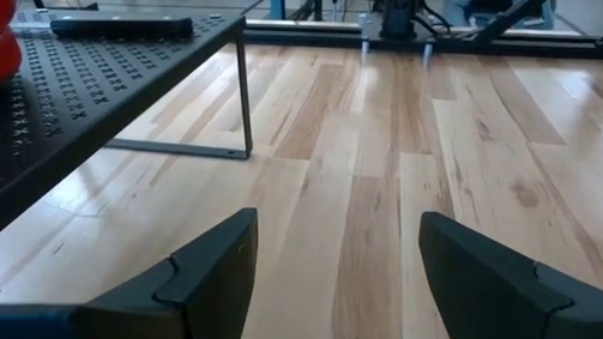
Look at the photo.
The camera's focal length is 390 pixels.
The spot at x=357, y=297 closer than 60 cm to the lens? Yes.
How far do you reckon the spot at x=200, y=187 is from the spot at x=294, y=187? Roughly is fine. About 9 cm.
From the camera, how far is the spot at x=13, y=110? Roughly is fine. About 19 cm.
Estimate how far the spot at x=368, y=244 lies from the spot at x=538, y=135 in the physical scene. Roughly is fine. About 26 cm.
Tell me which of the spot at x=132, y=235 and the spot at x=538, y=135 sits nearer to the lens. The spot at x=132, y=235.
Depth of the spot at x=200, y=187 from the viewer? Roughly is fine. About 36 cm.
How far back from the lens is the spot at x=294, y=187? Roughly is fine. About 36 cm.
